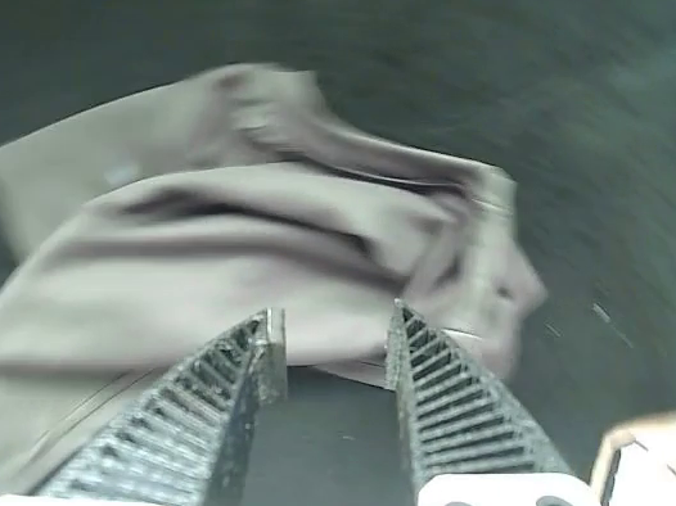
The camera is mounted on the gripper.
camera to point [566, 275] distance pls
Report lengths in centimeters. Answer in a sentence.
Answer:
From where the picture was taken, point [566, 275] is about 31 cm away.
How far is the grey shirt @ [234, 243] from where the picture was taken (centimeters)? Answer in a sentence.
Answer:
From where the picture was taken, the grey shirt @ [234, 243] is about 30 cm away.
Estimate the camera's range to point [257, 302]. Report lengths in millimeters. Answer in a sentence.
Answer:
In this image, the depth of point [257, 302] is roughly 303 mm.
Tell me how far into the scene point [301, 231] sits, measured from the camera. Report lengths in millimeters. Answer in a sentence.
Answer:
Point [301, 231] appears at a camera distance of 304 mm.
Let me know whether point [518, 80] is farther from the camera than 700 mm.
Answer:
no
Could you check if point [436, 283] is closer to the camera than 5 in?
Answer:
no
